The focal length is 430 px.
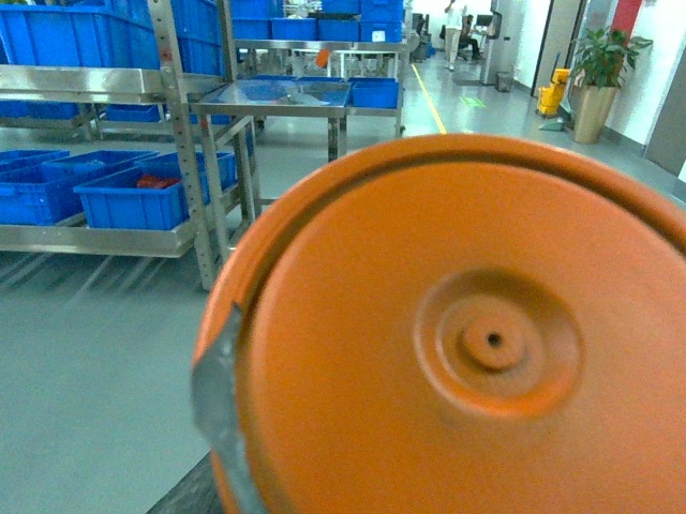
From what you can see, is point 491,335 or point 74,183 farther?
point 74,183

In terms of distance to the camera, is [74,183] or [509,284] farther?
[74,183]

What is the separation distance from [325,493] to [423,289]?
41 mm

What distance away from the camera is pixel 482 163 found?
0.301 feet

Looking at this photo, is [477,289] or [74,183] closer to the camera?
[477,289]

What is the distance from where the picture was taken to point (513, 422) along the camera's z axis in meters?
0.076

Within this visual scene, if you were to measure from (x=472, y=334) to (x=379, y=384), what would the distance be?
2.0 cm

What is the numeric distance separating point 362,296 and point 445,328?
0.057 ft

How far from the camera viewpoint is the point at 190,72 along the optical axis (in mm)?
1767

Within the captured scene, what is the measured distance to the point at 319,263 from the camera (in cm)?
8.9

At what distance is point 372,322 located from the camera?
8.4 cm

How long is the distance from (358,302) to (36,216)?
6.580 ft

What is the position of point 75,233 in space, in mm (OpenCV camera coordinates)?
(-1039, -126, 1621)

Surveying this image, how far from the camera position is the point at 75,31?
1274 millimetres

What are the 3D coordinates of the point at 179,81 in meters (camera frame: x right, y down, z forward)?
(-0.578, -0.627, 1.449)

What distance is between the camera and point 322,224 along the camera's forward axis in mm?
92

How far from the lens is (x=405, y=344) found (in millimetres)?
83

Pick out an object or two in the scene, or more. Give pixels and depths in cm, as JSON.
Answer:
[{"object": "orange cap", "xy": [471, 343], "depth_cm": 8.1}]
